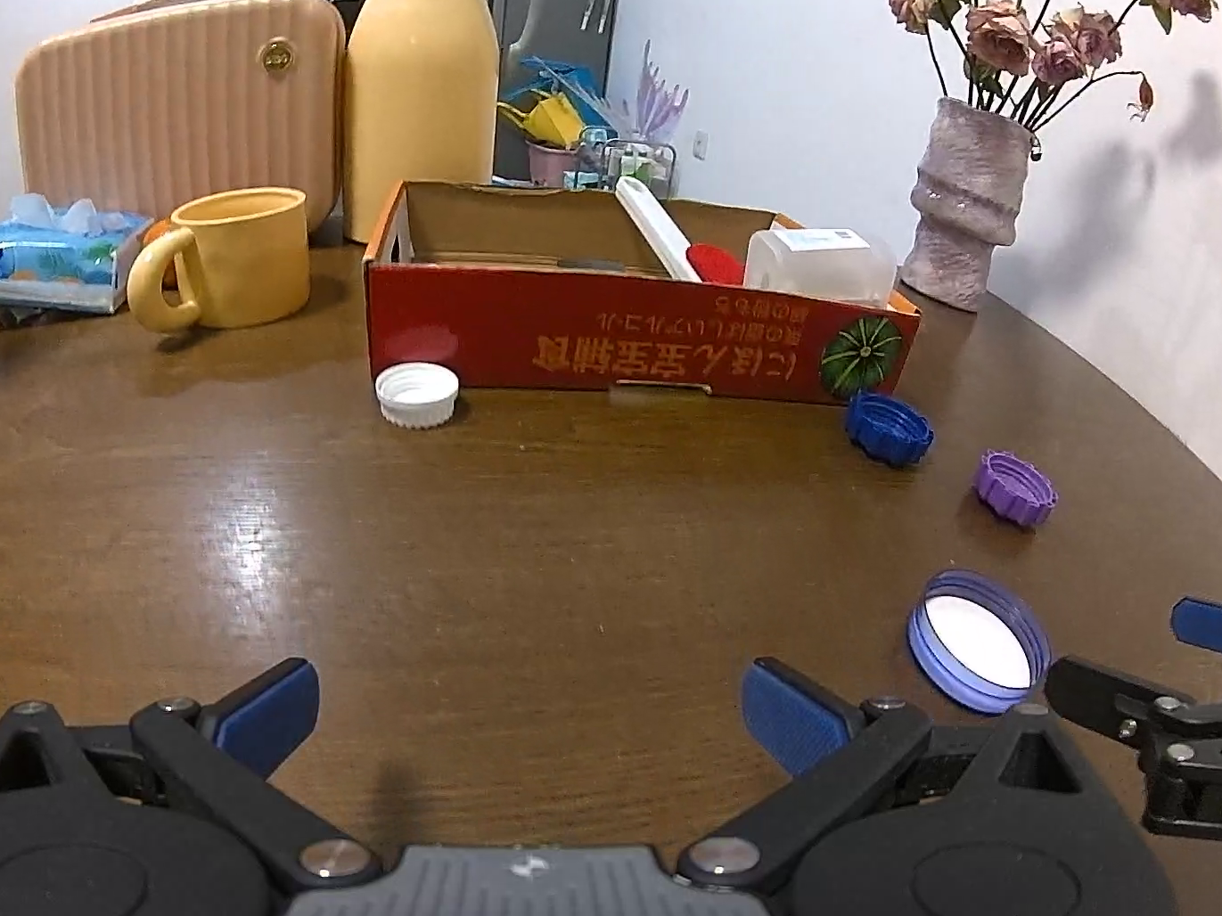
Taking image rows numbered from the bottom, is the row of the white cap at column 413, row 394 minus the row of the yellow mug negative or positive? Answer: negative
If a robot asked for the leftmost of the small white bottle at column 824, row 261 and the yellow mug picked the small white bottle at column 824, row 261, did it make a mistake? Answer: yes
Is the white cap at column 413, row 394 less likely than the yellow mug to fit entirely within the robot hand? Answer: no
Zoomed in at the bottom of this image and scrolling up, which of the yellow mug or the white cap at column 413, row 394 comes into view first? Answer: the white cap
In the picture, is moving to the yellow mug from the centre a move away from or towards the right edge? Answer: away from
